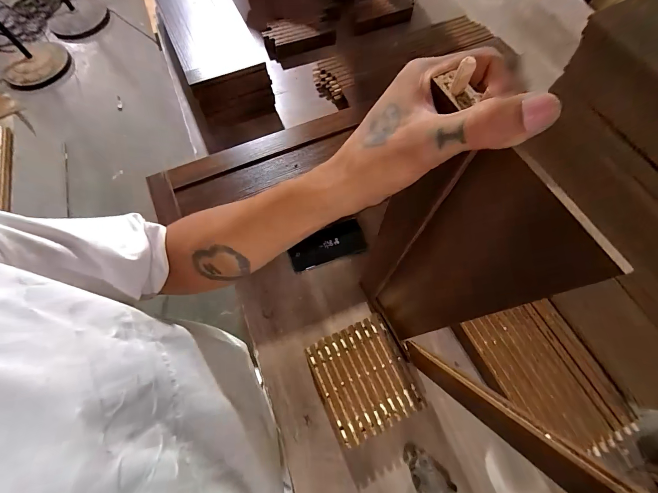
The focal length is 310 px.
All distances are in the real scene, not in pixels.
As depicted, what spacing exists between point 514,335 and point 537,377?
7.5 centimetres

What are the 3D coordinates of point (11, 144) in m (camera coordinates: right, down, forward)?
(-1.576, -0.509, 1.533)

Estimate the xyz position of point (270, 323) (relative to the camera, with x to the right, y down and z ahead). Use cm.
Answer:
(-11.6, 15.3, 61.1)

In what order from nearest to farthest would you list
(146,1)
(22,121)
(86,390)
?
(86,390), (22,121), (146,1)

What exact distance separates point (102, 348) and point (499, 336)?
58.5 cm

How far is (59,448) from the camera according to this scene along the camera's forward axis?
162 mm

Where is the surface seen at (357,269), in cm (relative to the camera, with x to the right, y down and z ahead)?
(5.9, 4.8, 64.4)

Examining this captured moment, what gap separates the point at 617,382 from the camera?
1.703ft

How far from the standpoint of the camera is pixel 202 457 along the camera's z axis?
260mm

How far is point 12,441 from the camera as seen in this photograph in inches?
5.91

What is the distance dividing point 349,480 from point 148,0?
277.5 cm

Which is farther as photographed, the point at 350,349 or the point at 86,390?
the point at 350,349

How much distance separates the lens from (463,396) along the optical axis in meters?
0.40

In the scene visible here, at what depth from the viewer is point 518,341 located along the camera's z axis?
21.85 inches

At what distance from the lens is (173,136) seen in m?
2.05

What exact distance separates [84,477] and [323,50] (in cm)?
100.5

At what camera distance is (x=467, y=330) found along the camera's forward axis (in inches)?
21.81

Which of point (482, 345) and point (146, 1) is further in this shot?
point (146, 1)

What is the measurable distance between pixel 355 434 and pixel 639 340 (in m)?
0.48

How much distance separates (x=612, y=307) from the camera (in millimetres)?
516

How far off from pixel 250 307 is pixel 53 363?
0.43 meters

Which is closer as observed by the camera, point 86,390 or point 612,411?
point 86,390

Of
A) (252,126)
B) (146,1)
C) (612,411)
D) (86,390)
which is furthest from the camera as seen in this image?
(146,1)
